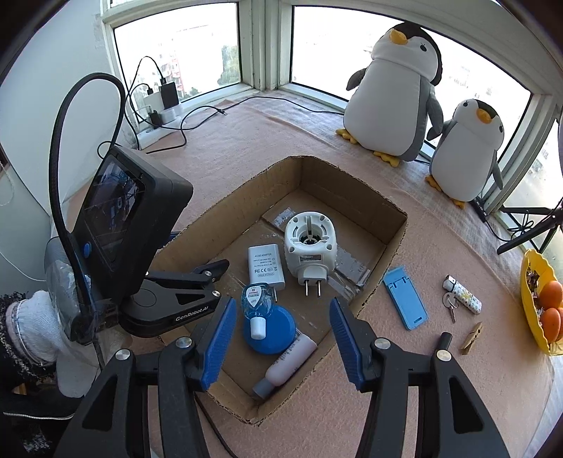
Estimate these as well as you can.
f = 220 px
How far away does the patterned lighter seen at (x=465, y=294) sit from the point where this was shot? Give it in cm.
About 21.7 cm
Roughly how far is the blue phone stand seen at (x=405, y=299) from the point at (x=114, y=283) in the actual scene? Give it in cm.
About 27.5 cm
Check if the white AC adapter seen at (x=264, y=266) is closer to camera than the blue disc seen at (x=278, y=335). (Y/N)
N
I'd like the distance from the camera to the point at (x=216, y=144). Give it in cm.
About 38.8 cm
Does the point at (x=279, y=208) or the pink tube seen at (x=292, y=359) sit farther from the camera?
The point at (x=279, y=208)
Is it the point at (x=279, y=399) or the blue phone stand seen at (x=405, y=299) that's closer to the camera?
The point at (x=279, y=399)
